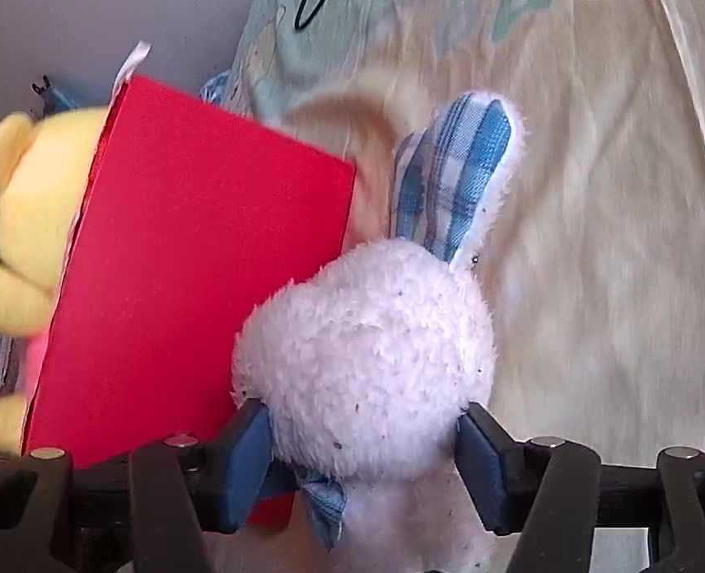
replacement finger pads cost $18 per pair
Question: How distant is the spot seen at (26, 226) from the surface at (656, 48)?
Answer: 25.3 cm

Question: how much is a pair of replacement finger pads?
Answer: A pair costs $18.

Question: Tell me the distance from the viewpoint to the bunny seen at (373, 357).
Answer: 12.3 cm

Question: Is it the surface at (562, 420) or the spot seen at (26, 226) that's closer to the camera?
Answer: the surface at (562, 420)

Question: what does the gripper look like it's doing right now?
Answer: It seems to be grasping a white plush toy by the head.

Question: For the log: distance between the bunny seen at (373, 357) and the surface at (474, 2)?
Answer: 20.4 cm

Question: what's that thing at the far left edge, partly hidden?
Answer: It's a yellow plush toy, only partly in view.

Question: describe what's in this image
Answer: A gripper's two jaws are around a white plush bunny with a blue plaid ear, next to a red box-like object and a yellow plush toy, on a pale patterned cloth.

